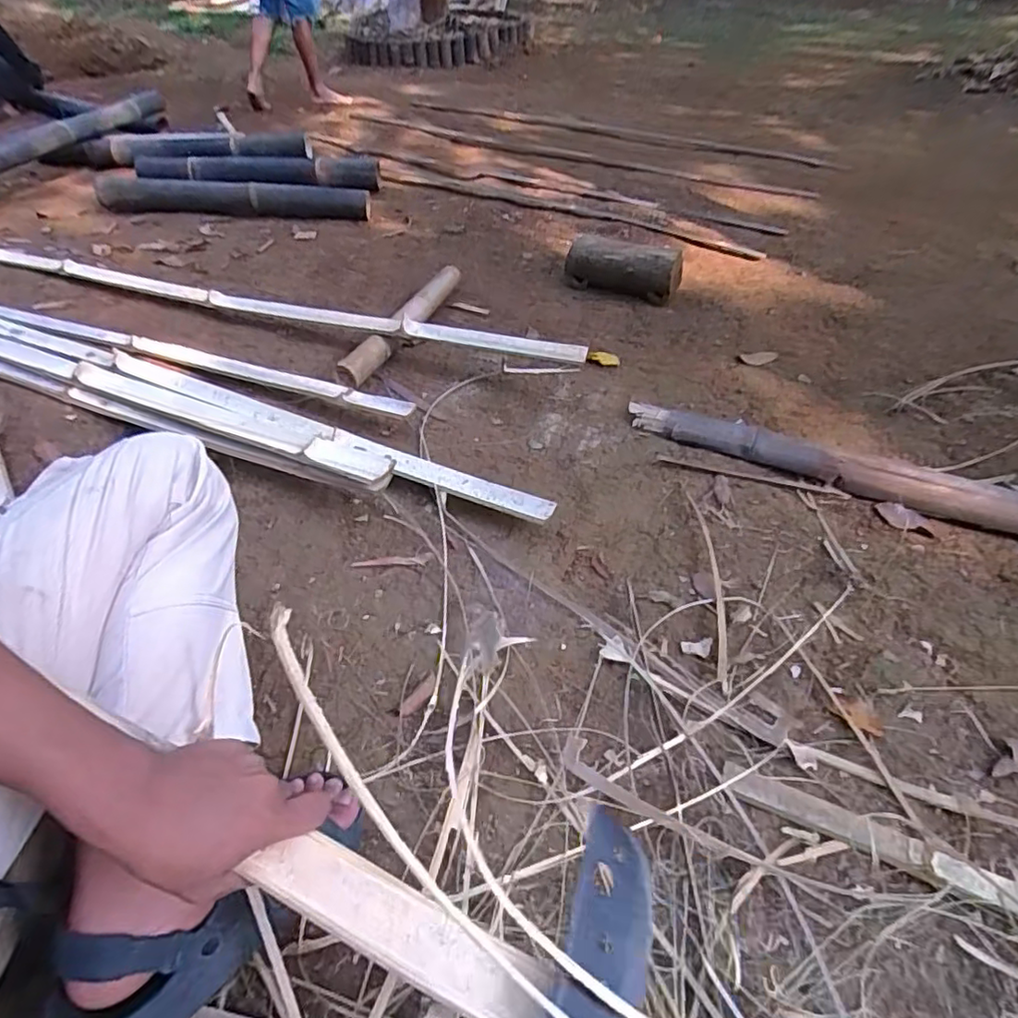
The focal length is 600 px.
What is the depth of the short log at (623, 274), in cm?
166.5
